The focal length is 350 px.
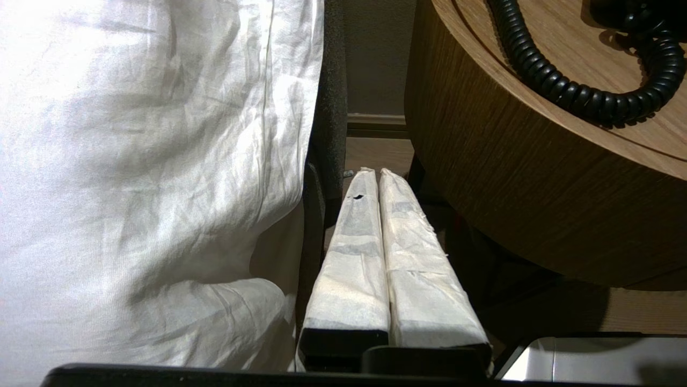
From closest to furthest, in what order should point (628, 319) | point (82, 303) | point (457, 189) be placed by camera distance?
point (82, 303) < point (457, 189) < point (628, 319)

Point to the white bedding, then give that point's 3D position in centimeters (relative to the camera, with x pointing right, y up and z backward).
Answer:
(150, 160), at (-9.3, 1.8, -16.3)

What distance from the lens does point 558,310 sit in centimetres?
72.2

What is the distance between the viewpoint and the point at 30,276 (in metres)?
0.13

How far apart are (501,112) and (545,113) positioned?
1.13 inches

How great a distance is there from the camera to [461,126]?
27.4 centimetres

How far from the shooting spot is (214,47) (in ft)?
0.65

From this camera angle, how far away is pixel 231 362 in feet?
0.66

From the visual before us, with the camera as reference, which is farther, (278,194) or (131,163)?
(278,194)

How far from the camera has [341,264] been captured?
9.0 centimetres

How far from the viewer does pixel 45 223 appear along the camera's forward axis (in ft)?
0.44

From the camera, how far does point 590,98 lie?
0.650 feet

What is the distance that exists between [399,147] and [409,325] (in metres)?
0.99

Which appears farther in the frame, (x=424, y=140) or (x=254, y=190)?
(x=424, y=140)

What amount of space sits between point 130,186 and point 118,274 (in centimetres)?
3.8

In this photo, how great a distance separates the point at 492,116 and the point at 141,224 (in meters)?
0.22

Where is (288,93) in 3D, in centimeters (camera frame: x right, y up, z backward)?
(-4.0, 7.1, -23.3)

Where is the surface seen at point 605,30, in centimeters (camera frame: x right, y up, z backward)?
(18.0, 11.8, -24.4)
